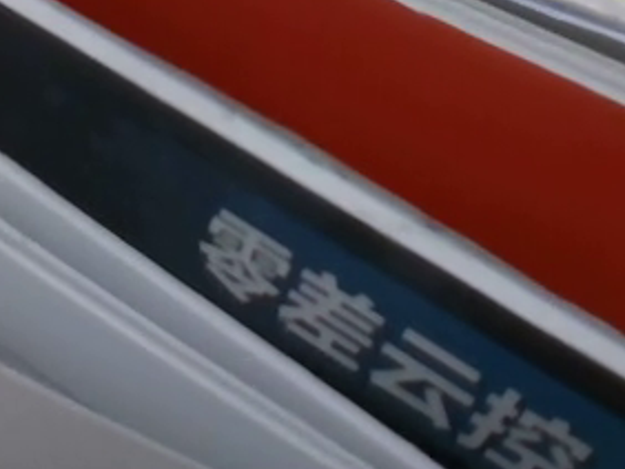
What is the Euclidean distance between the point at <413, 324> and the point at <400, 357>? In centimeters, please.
0.5
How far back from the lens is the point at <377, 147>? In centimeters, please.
15.2
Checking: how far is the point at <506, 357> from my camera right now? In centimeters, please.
13.5
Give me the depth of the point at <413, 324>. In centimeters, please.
13.9
